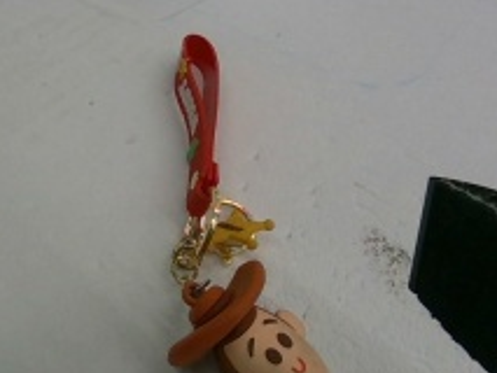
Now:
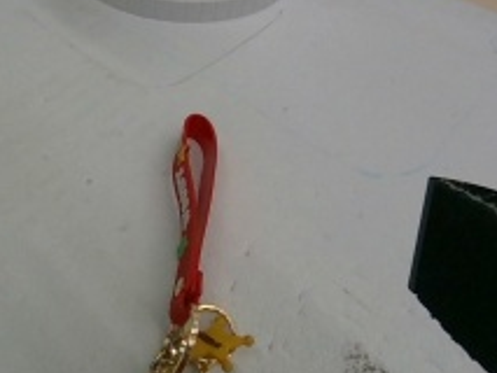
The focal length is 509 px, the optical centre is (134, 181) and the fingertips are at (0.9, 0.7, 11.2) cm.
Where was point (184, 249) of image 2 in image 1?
[195, 150]
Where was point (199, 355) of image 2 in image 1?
[221, 241]
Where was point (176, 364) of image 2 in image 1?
[198, 250]
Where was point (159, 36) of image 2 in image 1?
out of view
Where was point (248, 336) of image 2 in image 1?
[268, 221]
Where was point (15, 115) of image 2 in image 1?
[10, 50]
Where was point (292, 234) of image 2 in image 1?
[299, 138]
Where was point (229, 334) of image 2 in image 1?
[249, 222]
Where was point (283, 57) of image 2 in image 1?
out of view
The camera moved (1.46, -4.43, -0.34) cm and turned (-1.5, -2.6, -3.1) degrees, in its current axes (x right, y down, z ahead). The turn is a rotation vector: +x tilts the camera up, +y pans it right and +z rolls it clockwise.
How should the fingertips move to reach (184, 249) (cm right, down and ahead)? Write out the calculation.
Match in image 1: (195, 150)
Lens distortion: small
Without the rotation = (195, 150) rotated by (1.5, 2.6, 3.1) degrees = (221, 140)
Disparity in y = 140 - 249 = -109 px
Pixels from centre = 140 - 181 = -41 px
Depth = (focal length * move down - pixels from centre * move ahead) / disparity = (509 * (-4.43) - (-41) * (-0.34)) / (-109) = (-2254.87 - 13.94) / (-109) = -2268.81 / (-109) = 20.8 cm
Right of the camera = (x - centre x) * depth / focal length = (184 - 134) * 20.8 / 509 = 2.0 cm
Down from the camera = (y - centre y) * depth / focal length = (249 - 181) * 20.8 / 509 = 2.8 cm
Offset = (right, down, depth) - fingertips = (2.0, 2.8, 20.8) - (0.9, 0.7, 11.2) = (1.1, 2.1, 9.6) cm
Would closing now pinch that exact spot? no
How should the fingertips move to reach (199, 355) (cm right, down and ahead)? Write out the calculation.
Match in image 1: (221, 241)
Lens distortion: small
Without the rotation = (221, 241) rotated by (1.5, 2.6, 3.1) degrees = (242, 233)
Disparity in y = 233 - 355 = -122 px
Pixels from centre = 233 - 181 = 52 px
Depth = (focal length * move down - pixels from centre * move ahead) / disparity = (509 * (-4.43) - 52 * (-0.34)) / (-122) = (-2254.87 - (-17.68)) / (-122) = -2237.19 / (-122) = 18.3 cm
Right of the camera = (x - centre x) * depth / focal length = (199 - 134) * 18.3 / 509 = 2.3 cm
Down from the camera = (y - centre y) * depth / focal length = (355 - 181) * 18.3 / 509 = 6.3 cm
Offset = (right, down, depth) - fingertips = (2.3, 6.3, 18.3) - (0.9, 0.7, 11.2) = (1.4, 5.6, 7.1) cm
Would closing now pinch that exact spot? no
